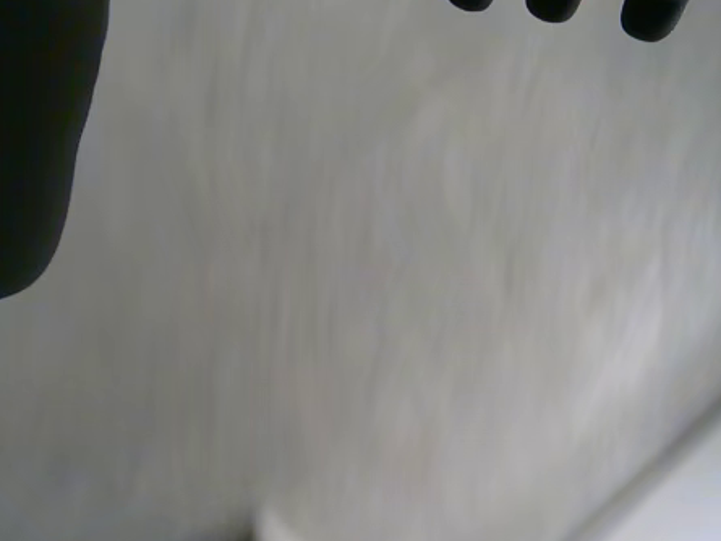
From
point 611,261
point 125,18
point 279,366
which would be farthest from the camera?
point 611,261

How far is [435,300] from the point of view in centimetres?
106.0

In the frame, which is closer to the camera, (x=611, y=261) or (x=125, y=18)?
(x=125, y=18)

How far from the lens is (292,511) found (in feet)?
3.831

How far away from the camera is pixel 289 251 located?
865 millimetres

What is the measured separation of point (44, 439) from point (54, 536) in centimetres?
18.6

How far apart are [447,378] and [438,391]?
1.19 inches

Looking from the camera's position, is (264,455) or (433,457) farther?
(433,457)

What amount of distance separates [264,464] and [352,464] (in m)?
0.190

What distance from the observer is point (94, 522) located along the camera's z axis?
3.085ft

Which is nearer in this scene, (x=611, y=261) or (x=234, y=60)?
(x=234, y=60)

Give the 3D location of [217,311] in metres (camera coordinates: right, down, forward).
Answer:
(-0.191, 0.055, 0.857)

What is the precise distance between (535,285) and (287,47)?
67.9 centimetres

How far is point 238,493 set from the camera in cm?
106.7

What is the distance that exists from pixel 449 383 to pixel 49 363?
27.49 inches

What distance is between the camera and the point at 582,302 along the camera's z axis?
1288mm

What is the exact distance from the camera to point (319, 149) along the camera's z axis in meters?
0.807

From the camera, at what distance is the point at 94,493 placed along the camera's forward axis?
91.0cm

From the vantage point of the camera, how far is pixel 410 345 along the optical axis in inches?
42.98

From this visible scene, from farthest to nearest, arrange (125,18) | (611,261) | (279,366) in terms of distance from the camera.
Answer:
(611,261) > (279,366) > (125,18)

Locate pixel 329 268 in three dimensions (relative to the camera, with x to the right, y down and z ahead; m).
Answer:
(-0.044, -0.004, 0.915)

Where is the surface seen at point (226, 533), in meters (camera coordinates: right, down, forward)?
(-0.229, 0.447, 1.108)

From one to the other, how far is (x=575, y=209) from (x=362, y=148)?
1.550 feet
